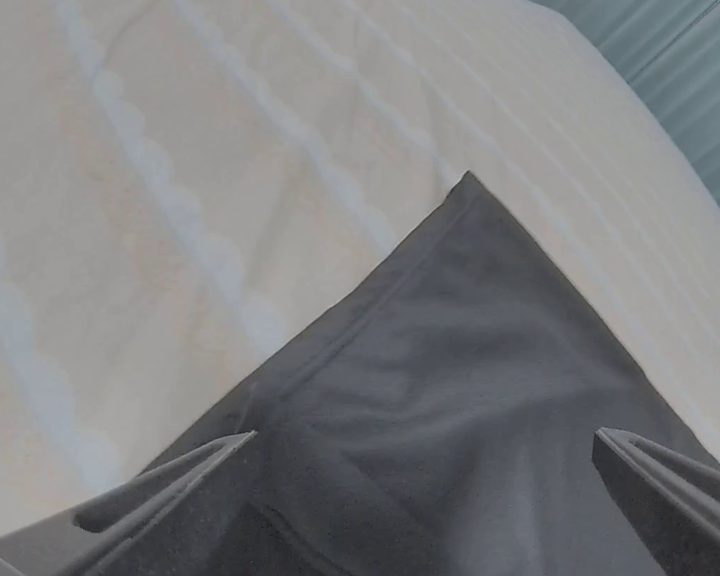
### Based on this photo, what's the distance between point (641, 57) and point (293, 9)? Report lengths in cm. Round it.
148 centimetres

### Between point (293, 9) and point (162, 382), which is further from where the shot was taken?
point (293, 9)

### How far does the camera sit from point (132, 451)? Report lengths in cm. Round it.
11 centimetres

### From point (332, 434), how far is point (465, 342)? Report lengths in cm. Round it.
8 centimetres

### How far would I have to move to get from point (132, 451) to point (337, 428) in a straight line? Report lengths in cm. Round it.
7 centimetres

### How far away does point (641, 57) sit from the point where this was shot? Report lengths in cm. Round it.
97 centimetres

